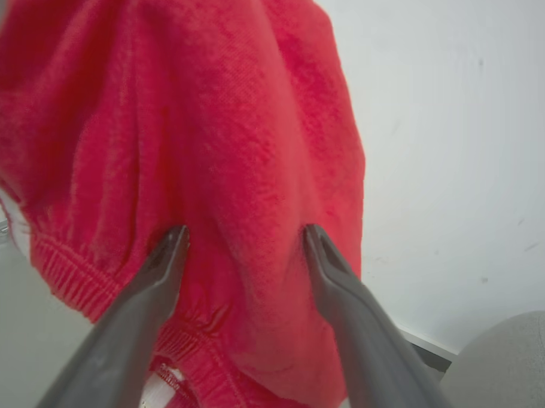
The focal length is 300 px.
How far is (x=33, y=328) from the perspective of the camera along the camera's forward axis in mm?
576

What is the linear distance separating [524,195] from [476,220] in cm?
7.5

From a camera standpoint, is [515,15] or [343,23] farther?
[343,23]

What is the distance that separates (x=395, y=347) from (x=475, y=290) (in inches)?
23.62

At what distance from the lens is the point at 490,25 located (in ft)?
1.391

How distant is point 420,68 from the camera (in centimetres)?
48.1

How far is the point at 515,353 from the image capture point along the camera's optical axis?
34.2 cm

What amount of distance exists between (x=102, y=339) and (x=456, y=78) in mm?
557

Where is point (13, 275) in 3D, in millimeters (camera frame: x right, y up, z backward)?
(-678, -184, -694)

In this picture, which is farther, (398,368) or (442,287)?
(442,287)

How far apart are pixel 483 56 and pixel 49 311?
3.153ft

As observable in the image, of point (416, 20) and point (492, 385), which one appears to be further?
point (416, 20)

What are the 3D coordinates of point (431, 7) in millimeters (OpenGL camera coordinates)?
(234, 289, -450)

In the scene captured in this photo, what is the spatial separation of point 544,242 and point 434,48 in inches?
13.86

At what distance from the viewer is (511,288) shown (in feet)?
1.659

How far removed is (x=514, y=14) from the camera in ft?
1.336

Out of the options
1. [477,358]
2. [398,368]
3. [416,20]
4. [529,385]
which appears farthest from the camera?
[416,20]

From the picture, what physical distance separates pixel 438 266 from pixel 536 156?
234 millimetres

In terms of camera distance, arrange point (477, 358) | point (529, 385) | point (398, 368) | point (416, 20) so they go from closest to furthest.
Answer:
1. point (398, 368)
2. point (529, 385)
3. point (477, 358)
4. point (416, 20)

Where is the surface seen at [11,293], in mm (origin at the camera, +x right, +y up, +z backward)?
(-639, -218, -645)

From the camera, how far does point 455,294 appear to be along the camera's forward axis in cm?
55.6

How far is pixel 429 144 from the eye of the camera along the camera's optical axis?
506 millimetres

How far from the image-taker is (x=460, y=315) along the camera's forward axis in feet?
1.846
